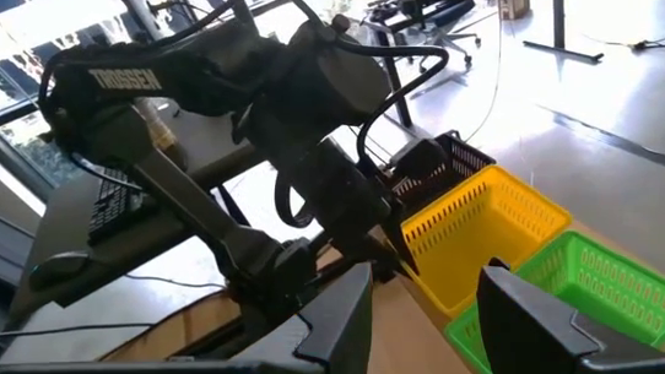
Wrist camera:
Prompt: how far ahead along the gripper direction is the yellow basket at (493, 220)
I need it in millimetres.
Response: Roughly 353 mm.

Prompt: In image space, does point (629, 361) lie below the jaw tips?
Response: Yes.

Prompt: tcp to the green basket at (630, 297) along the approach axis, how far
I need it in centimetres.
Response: 18.8 cm along the approach axis.

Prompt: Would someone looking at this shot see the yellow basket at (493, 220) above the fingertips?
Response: Yes.

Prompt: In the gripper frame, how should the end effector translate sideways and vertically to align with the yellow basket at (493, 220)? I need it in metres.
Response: Go 0.113 m to the right and 0.125 m down.

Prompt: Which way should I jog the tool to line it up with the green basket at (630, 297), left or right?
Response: Hmm, right.

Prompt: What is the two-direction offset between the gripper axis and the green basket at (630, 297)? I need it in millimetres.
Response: To center the green basket at (630, 297) on the tool axis, the gripper moves 188 mm to the right and 128 mm down.

